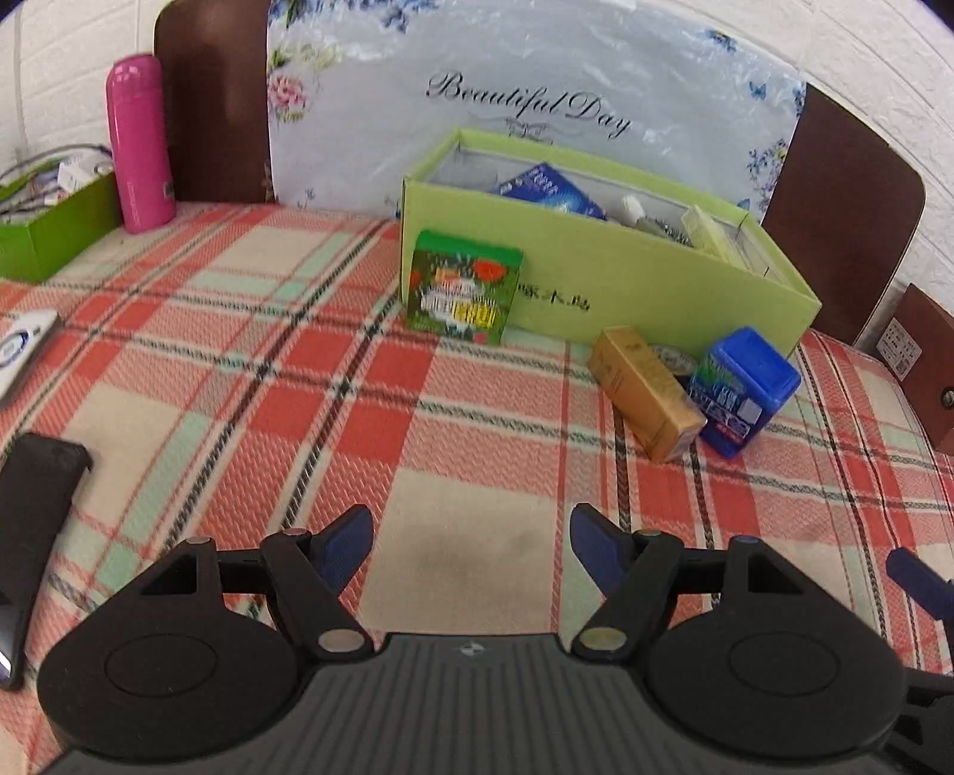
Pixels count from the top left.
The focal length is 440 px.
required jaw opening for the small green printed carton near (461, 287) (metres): 0.059
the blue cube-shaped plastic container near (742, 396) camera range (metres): 0.215
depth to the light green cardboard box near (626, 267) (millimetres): 238
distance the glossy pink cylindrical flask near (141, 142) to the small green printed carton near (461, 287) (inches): 14.8
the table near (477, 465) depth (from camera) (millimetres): 215
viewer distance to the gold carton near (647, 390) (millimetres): 226
